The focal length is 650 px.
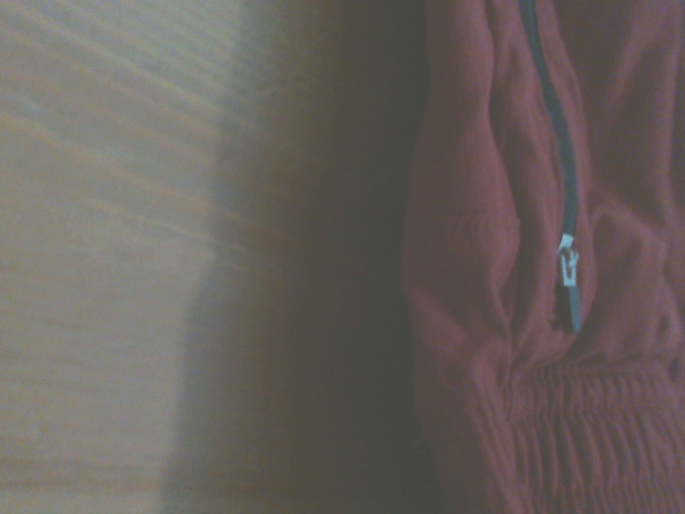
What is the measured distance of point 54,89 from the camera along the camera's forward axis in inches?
5.23

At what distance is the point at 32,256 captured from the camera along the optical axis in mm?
128

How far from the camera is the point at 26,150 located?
12.9 centimetres

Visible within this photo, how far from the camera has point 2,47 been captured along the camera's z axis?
5.00 inches

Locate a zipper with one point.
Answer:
[557,119]

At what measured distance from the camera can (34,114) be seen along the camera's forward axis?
0.130 m

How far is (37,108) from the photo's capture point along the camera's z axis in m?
0.131
